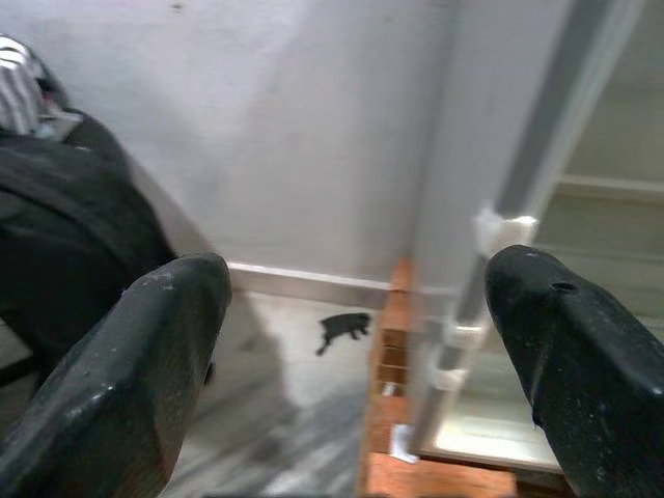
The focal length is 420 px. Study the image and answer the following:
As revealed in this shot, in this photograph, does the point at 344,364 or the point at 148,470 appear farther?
the point at 344,364

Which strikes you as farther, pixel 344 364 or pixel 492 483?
pixel 344 364

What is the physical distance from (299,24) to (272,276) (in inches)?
22.09

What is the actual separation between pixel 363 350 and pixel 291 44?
2.072 feet

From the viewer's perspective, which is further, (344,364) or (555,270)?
(344,364)

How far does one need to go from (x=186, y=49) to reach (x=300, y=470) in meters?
0.774

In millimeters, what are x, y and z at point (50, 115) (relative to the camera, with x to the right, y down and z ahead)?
(-480, -232, 718)

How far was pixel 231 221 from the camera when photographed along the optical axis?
3.069ft

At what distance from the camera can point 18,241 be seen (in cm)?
46.0

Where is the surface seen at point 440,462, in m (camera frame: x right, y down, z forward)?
(0.158, 0.308, 0.615)

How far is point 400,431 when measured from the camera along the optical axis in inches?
24.95

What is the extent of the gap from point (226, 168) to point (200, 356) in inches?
31.84

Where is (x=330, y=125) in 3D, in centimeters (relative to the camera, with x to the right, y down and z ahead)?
(-0.3, -22.7, 75.9)

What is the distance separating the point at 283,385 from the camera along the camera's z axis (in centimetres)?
89.6

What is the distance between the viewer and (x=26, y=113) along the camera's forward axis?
2.014 ft

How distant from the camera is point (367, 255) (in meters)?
0.938

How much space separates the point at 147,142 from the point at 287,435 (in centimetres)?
64.1

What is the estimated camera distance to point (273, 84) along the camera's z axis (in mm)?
717

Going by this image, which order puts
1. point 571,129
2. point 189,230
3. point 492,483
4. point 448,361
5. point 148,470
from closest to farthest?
1. point 148,470
2. point 571,129
3. point 448,361
4. point 492,483
5. point 189,230

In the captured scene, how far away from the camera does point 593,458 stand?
0.065 meters

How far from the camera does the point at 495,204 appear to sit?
11.07 inches

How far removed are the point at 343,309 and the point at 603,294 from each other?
3.148 ft

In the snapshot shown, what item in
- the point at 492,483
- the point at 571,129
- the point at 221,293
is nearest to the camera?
the point at 221,293
